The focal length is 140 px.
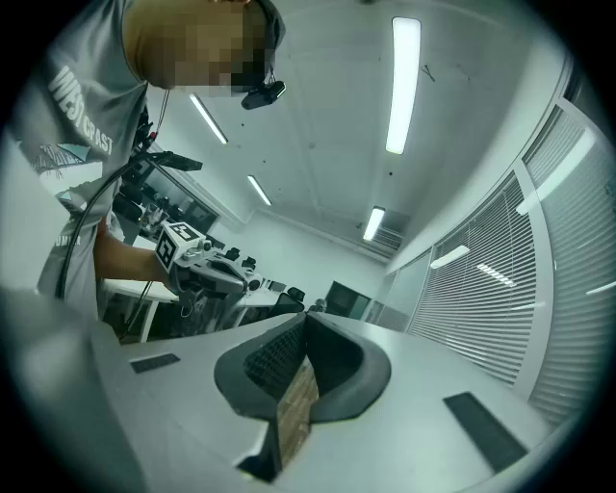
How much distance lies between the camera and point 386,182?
281.3 cm

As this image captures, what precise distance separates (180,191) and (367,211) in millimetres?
5829

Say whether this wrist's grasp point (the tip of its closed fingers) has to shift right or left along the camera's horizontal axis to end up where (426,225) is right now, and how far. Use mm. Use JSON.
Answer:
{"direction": "right", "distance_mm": 1996}

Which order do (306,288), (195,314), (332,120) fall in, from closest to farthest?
(195,314) < (332,120) < (306,288)

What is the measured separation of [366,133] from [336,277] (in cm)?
378.3

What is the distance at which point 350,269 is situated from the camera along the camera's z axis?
4.442m

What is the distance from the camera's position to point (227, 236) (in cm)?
525.7

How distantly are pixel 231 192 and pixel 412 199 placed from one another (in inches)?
219.13

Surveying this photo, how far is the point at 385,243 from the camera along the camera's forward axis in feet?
12.626

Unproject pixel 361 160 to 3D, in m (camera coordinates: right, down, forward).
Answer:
(1.071, -1.715, 2.628)

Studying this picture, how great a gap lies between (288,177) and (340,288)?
3.639 meters

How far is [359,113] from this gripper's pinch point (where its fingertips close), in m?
2.937

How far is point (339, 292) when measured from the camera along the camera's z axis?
14.001 ft

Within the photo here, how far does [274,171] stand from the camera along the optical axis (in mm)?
3922

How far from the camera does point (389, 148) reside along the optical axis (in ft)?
4.595

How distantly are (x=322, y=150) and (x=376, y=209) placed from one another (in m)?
1.698

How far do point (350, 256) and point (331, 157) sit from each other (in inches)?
117.44

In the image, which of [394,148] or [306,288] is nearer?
[394,148]

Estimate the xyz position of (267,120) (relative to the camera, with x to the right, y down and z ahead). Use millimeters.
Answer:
(-889, -2645, 2496)

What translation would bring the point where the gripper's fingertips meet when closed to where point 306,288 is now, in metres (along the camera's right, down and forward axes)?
(-0.061, 1.312, 4.306)

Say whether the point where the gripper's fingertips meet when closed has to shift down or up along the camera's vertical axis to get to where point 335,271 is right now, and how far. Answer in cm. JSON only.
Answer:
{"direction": "down", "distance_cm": 78.2}

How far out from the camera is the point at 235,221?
5.303m

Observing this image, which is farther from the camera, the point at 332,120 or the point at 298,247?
the point at 298,247

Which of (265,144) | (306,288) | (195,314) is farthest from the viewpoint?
(306,288)

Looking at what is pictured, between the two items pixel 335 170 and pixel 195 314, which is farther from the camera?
pixel 335 170

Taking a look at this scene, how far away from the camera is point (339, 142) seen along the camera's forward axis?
2.473 metres

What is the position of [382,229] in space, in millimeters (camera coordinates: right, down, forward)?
(2010, -406, 3704)
